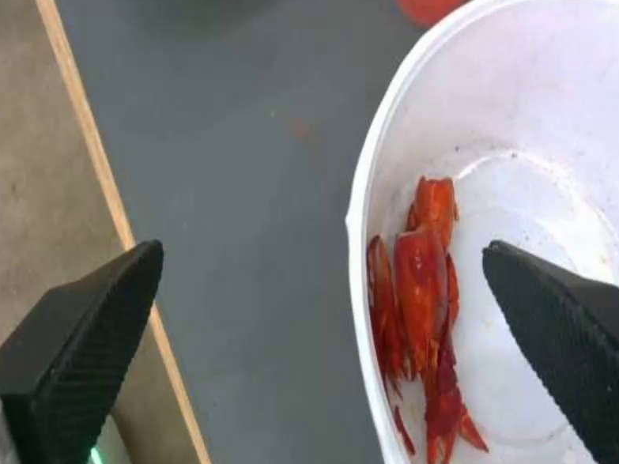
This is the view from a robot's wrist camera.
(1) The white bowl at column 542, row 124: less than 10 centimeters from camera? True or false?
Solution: False
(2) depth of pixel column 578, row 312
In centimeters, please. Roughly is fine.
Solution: Approx. 9 centimeters
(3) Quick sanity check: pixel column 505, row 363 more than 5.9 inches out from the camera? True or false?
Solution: True
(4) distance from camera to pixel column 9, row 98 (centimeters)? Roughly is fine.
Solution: Approx. 104 centimeters
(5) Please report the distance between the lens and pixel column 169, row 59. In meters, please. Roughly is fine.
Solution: Approx. 0.28 meters
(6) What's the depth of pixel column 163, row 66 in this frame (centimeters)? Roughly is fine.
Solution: Approx. 27 centimeters
